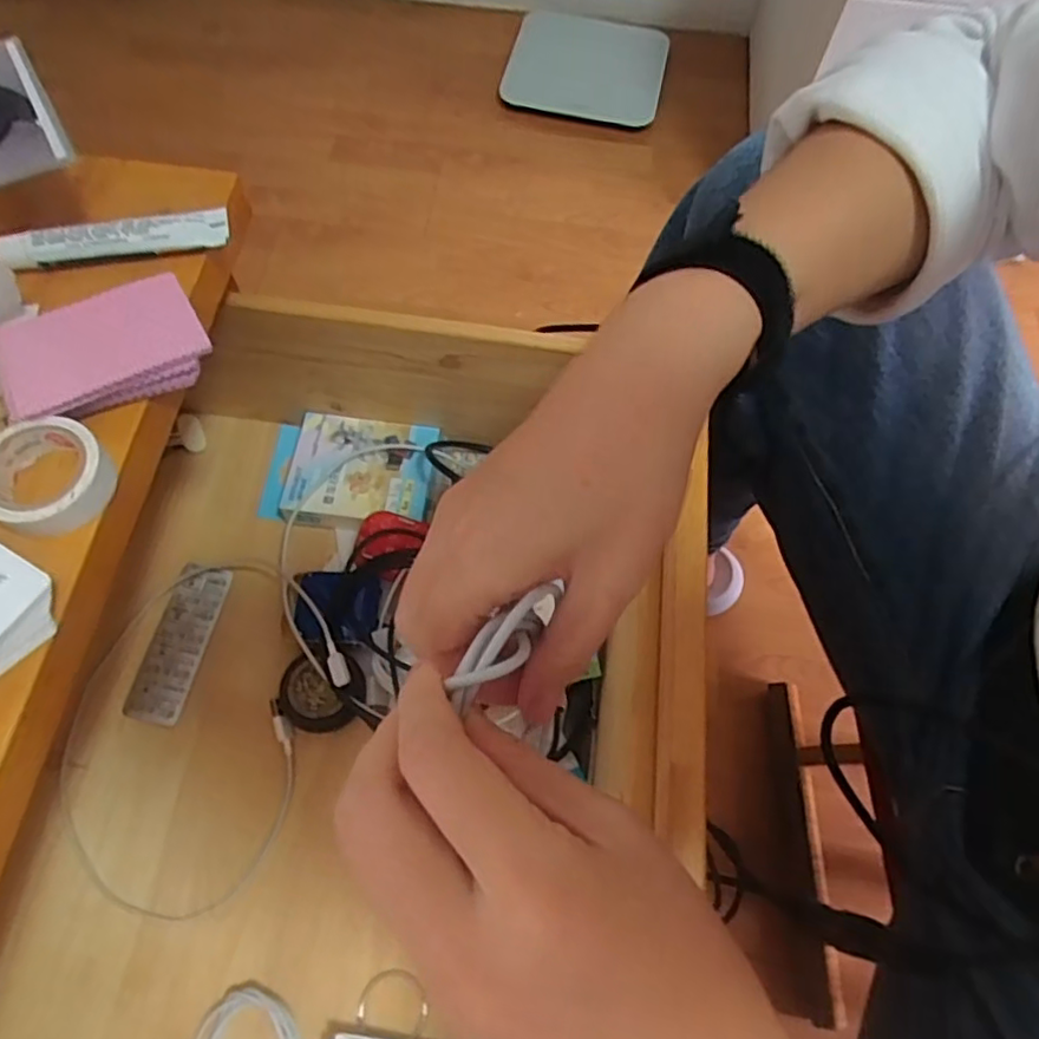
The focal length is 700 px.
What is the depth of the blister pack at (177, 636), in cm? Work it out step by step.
Edges: (208, 568), (148, 723)
Physical span ≈ 11.5 cm
Span in the image = sqrt((208 - 148)^2 + (723 - 568)^2) = 166 px
Distance = focal length * physical span / span in the image = 700 * 11.5 / 166 = 48.5 cm
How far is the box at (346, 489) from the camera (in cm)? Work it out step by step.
Edges: (270, 464), (432, 483)
Physical span ≈ 12.4 cm
Span in the image = sqrt((432 - 270)^2 + (483 - 464)^2) = 163 px
Distance = focal length * physical span / span in the image = 700 * 12.4 / 163 = 53.3 cm
